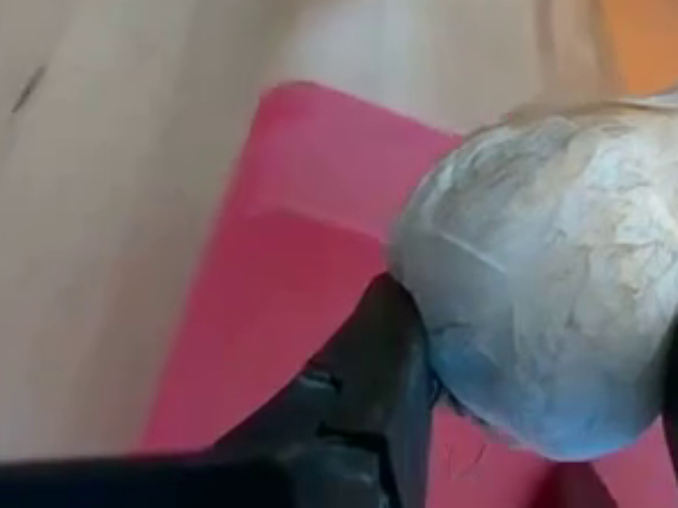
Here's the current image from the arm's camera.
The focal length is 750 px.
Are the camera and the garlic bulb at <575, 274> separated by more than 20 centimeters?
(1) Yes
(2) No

(2) No

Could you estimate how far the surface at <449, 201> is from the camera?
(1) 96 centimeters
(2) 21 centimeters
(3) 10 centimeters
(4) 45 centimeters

(3) 10 centimeters

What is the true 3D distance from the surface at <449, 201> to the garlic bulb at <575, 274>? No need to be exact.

2 centimeters

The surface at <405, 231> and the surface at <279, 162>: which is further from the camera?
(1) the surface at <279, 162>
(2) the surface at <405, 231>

(1) the surface at <279, 162>

